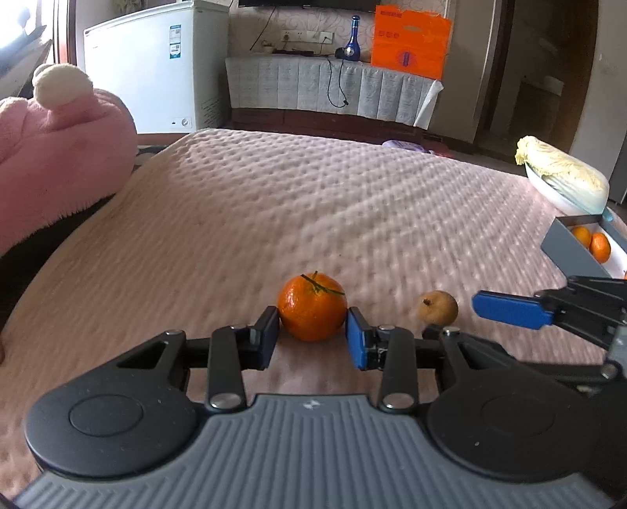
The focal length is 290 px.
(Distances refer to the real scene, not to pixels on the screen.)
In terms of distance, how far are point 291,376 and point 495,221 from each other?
0.931 ft

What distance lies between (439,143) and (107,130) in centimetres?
196.2

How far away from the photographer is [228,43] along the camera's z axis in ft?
5.290

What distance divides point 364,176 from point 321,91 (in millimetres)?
1371

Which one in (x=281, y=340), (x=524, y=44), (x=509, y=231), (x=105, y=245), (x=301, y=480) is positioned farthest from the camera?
(x=524, y=44)

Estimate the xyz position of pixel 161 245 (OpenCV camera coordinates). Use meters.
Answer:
(-0.120, 0.000, 0.210)

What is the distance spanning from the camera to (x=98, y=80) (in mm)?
1197

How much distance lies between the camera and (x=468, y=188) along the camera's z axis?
1.130 ft

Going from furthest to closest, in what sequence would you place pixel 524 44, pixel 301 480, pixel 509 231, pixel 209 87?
pixel 524 44, pixel 209 87, pixel 509 231, pixel 301 480

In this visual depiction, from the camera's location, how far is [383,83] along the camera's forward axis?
138.6cm

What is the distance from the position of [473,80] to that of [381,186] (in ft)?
6.455

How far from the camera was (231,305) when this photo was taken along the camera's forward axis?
0.578 feet

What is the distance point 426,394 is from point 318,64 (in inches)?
63.88

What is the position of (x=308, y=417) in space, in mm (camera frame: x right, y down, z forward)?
(-1, 35, 53)

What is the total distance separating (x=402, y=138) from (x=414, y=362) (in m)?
1.718

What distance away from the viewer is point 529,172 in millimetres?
375

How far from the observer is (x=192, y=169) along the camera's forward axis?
31.5 cm

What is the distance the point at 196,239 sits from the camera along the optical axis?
0.725 feet

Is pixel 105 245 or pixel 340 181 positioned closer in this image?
pixel 105 245

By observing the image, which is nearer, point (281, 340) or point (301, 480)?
point (301, 480)

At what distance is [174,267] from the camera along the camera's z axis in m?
0.195

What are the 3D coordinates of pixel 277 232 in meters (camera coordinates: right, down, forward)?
(-0.029, -0.011, 0.237)

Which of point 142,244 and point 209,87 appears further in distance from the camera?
point 209,87
